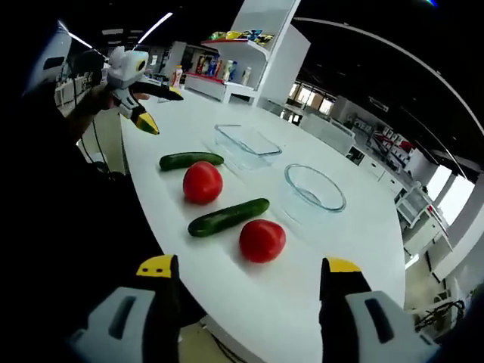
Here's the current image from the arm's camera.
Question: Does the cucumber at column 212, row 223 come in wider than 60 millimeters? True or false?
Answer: False.

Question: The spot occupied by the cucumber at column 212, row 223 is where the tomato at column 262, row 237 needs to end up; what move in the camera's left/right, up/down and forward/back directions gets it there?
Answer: Left: 72 millimeters; up: 14 millimeters; forward: 20 millimeters.

